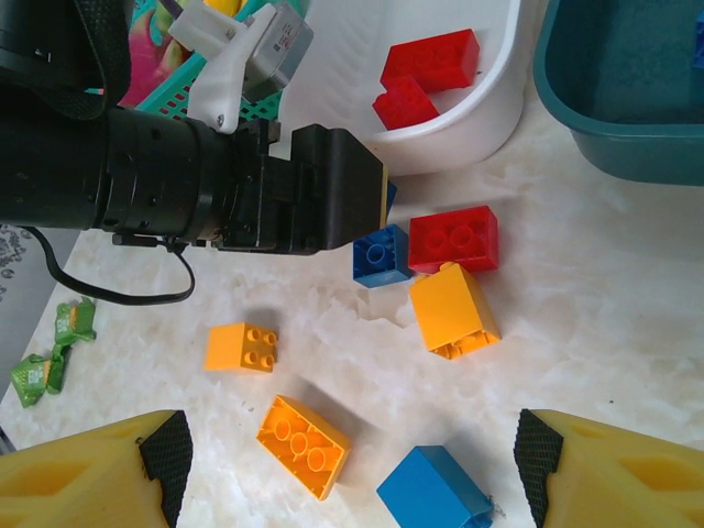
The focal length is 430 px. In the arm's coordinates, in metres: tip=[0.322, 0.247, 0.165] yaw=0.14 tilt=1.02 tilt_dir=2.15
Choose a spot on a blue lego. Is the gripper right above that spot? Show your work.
Blue lego: pixel (429, 492)
Where the gripper would land: (531, 450)
Gap right in the image ≈ -0.041 m
Gap up in the image ≈ -0.017 m
Image right, in the arm's axes = (cos(yaw), sin(yaw)) = (cos(0.14), sin(0.14)) = (0.990, 0.140)
Image up, in the arm's axes = (-sin(yaw), cos(yaw)) = (-0.140, 0.990)
Move = gap right × image right + gap up × image up = -0.041 × (0.990, 0.140) + (-0.017) × (-0.140, 0.990) = (-0.038, -0.023) m
New position = tip + move = (0.322, 0.247) + (-0.038, -0.023) = (0.284, 0.224) m
Distance to move = √((-0.038)² + (-0.023)²) = 0.044 m
Lined up (within 0.02 m)? 0.044 ≥ 0.02, so no
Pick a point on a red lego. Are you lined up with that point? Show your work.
Red lego: pixel (463, 237)
Where the gripper would land: (531, 450)
Gap right in the image ≈ -0.013 m
Gap up in the image ≈ 0.112 m
Image right, in the arm's axes = (cos(yaw), sin(yaw)) = (cos(0.14), sin(0.14)) = (0.990, 0.140)
Image up, in the arm's axes = (-sin(yaw), cos(yaw)) = (-0.140, 0.990)
Move = gap right × image right + gap up × image up = -0.013 × (0.990, 0.140) + 0.112 × (-0.140, 0.990) = (-0.029, 0.109) m
New position = tip + move = (0.322, 0.247) + (-0.029, 0.109) = (0.293, 0.356) m
Distance to move = √((-0.029)² + 0.109²) = 0.113 m
Lined up (within 0.02 m)? 0.113 ≥ 0.02, so no
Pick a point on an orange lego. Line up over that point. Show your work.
Orange lego: pixel (306, 444)
Where the gripper would land: (531, 450)
Gap right in the image ≈ -0.122 m
Gap up in the image ≈ 0.005 m
Image right, in the arm's axes = (cos(yaw), sin(yaw)) = (cos(0.14), sin(0.14)) = (0.990, 0.140)
Image up, in the arm's axes = (-sin(yaw), cos(yaw)) = (-0.140, 0.990)
Move = gap right × image right + gap up × image up = -0.122 × (0.990, 0.140) + 0.005 × (-0.140, 0.990) = (-0.121, -0.012) m
New position = tip + move = (0.322, 0.247) + (-0.121, -0.012) = (0.201, 0.235) m
Distance to move = √((-0.121)² + (-0.012)²) = 0.122 m
Lined up to begin with (within 0.02 m)? 0.122 ≥ 0.02, so no
